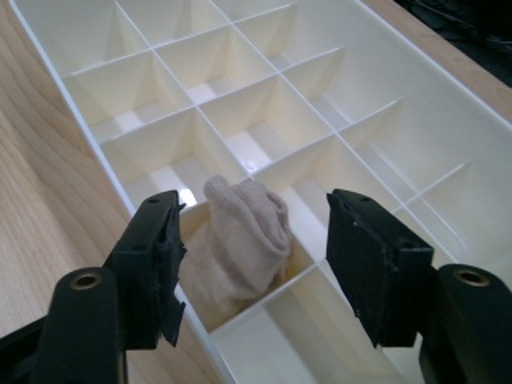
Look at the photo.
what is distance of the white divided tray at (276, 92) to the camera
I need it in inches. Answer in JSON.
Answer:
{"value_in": 9.4}
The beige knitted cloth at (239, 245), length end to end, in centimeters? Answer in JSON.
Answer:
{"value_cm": 7.5}
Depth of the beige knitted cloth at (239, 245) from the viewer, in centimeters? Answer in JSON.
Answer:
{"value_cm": 15.5}
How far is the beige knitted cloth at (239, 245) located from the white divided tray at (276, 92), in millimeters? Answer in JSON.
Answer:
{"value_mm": 129}
